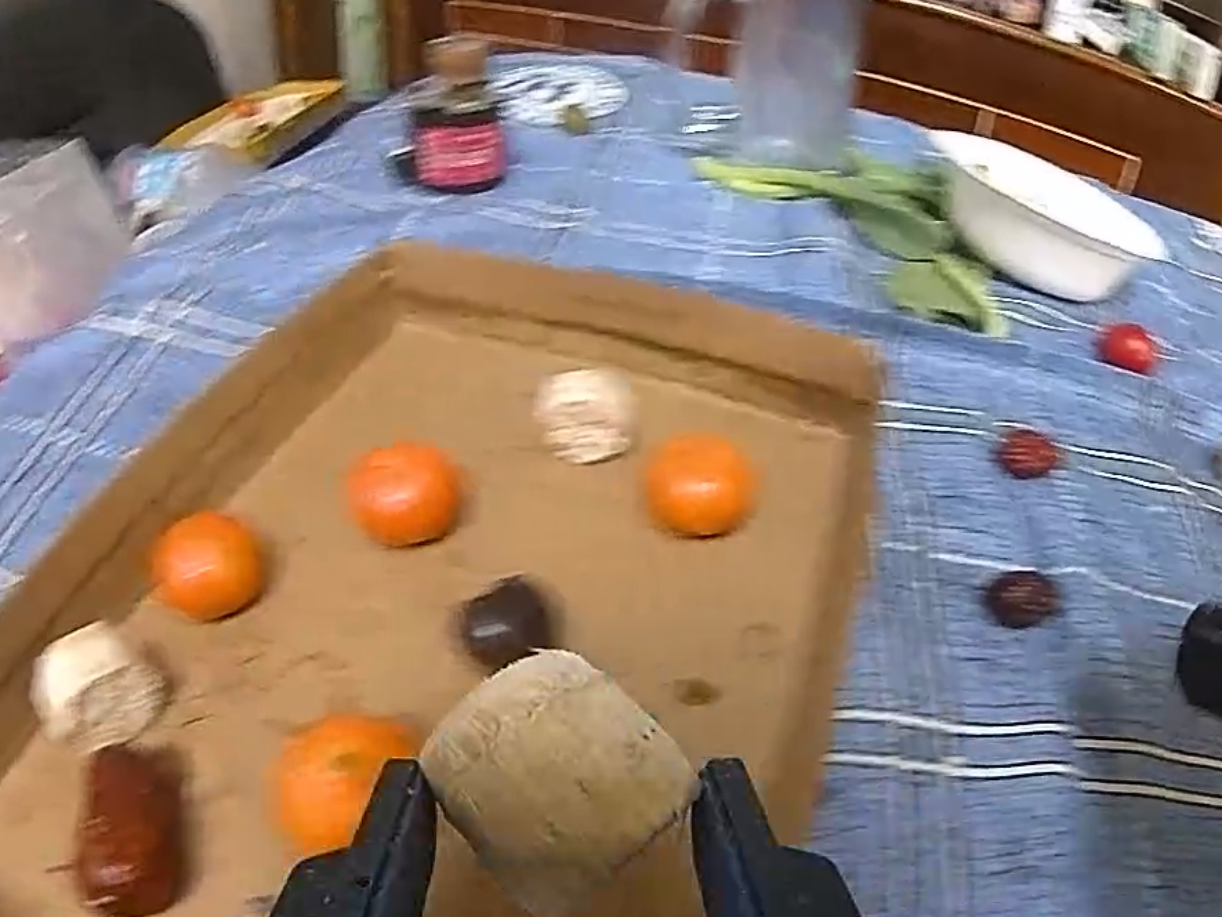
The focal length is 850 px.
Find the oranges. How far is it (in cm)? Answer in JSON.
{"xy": [405, 495], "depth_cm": 24.4}
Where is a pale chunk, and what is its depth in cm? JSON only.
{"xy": [557, 792], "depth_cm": 10.3}
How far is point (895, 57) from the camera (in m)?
0.83
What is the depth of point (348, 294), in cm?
31.6
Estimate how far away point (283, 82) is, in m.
1.31
